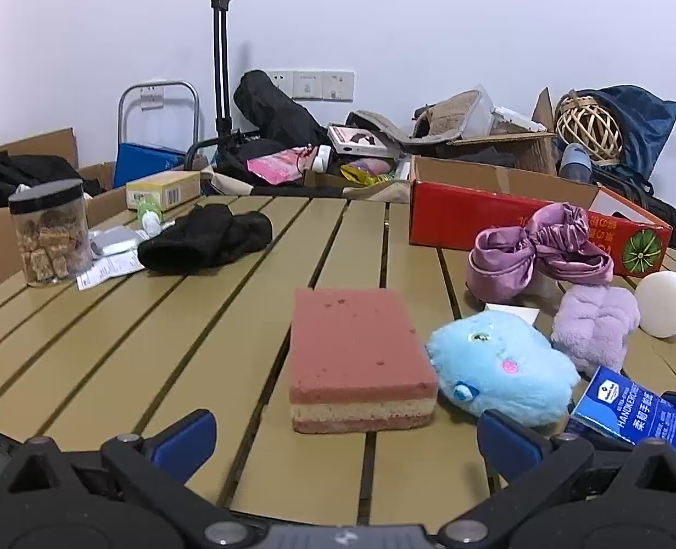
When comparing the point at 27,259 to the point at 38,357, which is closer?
the point at 38,357

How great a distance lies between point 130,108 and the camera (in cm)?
118.4

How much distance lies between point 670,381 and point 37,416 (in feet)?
1.421

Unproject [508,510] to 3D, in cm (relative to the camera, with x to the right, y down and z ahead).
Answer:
(3.1, 4.2, 6.1)

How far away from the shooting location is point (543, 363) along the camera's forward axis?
193mm

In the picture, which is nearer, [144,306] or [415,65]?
[144,306]

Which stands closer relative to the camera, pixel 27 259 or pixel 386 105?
pixel 27 259

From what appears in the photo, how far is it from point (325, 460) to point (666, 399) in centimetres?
19.8

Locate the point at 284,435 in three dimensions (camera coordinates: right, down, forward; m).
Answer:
(-0.027, 0.080, 0.193)

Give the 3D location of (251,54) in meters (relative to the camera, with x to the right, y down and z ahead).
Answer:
(-0.262, -0.671, 1.095)

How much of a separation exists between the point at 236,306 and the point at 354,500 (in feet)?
0.636

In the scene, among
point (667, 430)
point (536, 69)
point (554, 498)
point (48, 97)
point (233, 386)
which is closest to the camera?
point (554, 498)

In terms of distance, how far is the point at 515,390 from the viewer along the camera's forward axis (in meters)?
0.183

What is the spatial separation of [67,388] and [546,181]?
0.686 m

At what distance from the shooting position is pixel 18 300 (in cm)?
31.6

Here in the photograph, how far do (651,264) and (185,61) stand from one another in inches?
51.02

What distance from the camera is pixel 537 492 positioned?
0.213 ft

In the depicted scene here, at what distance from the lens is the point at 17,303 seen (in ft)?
1.012

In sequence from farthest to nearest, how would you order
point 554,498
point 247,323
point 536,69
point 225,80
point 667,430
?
point 536,69 → point 225,80 → point 247,323 → point 667,430 → point 554,498

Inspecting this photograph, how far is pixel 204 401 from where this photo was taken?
0.213 metres

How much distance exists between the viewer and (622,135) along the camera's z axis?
860mm

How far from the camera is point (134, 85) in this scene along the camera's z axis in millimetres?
1127

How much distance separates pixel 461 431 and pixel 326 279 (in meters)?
0.200
